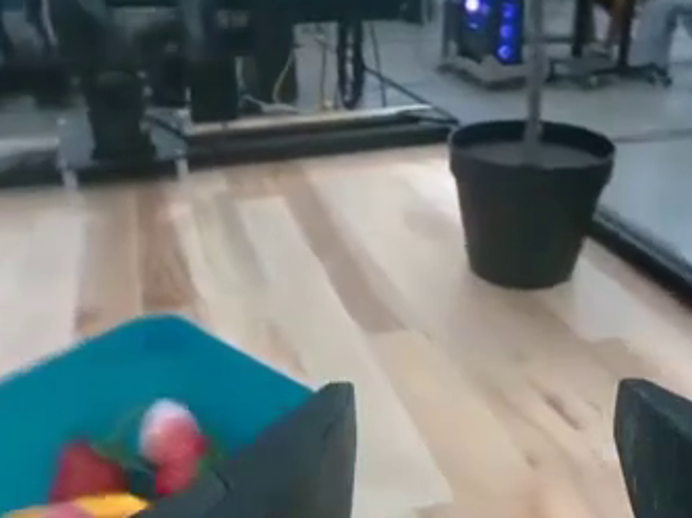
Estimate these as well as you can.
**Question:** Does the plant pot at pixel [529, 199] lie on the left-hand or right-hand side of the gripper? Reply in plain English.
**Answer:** Right!

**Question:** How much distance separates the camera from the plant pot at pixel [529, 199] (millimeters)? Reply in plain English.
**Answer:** Close to 466 mm.

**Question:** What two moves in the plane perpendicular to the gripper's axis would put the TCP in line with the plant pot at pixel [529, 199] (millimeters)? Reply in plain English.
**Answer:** You'd move 62 mm right and 51 mm down.

